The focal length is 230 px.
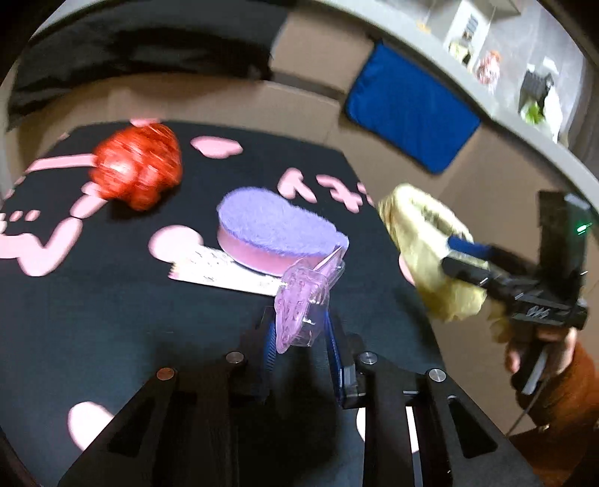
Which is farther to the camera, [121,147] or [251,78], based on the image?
[251,78]

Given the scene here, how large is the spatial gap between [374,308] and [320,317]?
10.9cm

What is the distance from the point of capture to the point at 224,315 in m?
0.159

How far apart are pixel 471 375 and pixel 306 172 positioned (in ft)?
2.055

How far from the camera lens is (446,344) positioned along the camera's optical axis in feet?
1.717

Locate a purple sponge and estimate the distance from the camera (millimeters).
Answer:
(277, 232), 180 millimeters

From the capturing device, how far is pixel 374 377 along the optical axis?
0.069 meters

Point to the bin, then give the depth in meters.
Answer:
(419, 229), 0.301 meters

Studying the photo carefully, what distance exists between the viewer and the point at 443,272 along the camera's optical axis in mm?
162

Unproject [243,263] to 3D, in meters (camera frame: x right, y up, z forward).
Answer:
(-0.047, -0.008, 0.184)

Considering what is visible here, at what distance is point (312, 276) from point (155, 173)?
16.5 centimetres

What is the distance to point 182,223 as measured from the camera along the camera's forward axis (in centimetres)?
19.8

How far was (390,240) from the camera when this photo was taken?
289 millimetres

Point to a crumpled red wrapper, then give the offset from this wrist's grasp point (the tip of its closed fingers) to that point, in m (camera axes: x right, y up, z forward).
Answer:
[139,169], offset (-0.141, 0.108, 0.024)

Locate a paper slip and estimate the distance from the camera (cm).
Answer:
[221, 268], 18.3 cm

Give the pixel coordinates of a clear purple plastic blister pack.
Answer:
[300,300]

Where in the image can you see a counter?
(508,118)

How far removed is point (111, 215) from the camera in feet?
0.565

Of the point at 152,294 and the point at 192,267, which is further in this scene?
the point at 192,267

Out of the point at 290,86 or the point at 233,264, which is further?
the point at 290,86

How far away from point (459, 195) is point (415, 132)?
0.807 feet

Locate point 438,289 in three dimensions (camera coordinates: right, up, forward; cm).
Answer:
(20.5, -5.4, 29.7)

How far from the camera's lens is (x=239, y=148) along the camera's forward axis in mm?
320
